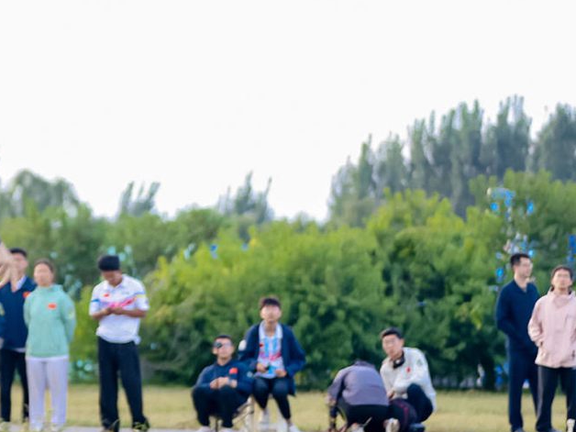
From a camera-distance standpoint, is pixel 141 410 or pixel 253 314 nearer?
pixel 141 410

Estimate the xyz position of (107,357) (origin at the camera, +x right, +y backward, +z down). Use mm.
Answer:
(-2036, -18832, 1604)

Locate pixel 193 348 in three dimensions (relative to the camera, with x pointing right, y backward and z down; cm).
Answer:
(-238, -4242, 338)

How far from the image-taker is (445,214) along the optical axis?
1841 inches

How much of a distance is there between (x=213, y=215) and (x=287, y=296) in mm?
14079

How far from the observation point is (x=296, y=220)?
4731 cm

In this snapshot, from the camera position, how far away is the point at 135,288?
61.5 ft

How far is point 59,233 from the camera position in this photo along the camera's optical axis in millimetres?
52488

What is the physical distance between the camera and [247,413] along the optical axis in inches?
766

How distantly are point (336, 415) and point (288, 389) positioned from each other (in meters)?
0.89

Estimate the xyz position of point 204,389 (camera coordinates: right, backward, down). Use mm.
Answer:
(-957, -19303, 2003)

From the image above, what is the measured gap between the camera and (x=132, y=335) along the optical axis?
19.0 meters

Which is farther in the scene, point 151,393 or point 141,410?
point 151,393

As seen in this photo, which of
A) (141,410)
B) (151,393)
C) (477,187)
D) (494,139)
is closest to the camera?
(141,410)

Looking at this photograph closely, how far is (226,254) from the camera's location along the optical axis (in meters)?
44.4

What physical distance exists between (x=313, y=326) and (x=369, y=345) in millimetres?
1436

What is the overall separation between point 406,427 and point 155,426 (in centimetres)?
470

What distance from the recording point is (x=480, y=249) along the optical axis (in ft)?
146

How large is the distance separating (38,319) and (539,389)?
5.71m

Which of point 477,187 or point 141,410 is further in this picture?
point 477,187

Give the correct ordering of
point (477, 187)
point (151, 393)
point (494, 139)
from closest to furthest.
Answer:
point (151, 393), point (477, 187), point (494, 139)

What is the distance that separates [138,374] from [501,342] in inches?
991

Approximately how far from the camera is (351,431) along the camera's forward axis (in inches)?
720
